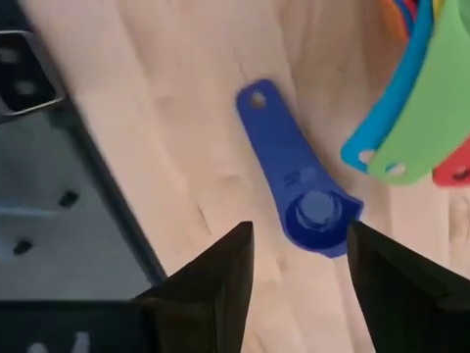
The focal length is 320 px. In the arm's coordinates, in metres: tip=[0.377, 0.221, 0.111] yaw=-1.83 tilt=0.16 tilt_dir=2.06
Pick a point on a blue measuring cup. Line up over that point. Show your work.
Blue measuring cup: pixel (297, 184)
Going straight down, the gripper lands at: (309, 128)
Gap right in the picture ≈ -0.006 m
Gap up in the picture ≈ -0.033 m
Picture right, in the arm's axes = (cos(yaw), sin(yaw)) = (cos(-1.83), sin(-1.83)) = (-0.256, -0.967)
Picture up, in the arm's axes = (-sin(yaw), cos(yaw)) = (0.967, -0.256)
Move = gap right × picture right + gap up × picture up = -0.006 × (-0.256, -0.967) + (-0.033) × (0.967, -0.256) = (-0.030, 0.014) m
Goal = tip + move = (0.377, 0.221) + (-0.030, 0.014) = (0.347, 0.235) m
Length of the move = √((-0.030)² + 0.014²) = 0.033 m
Lined up before the move (within 0.02 m)? 0.033 ≥ 0.02, so no
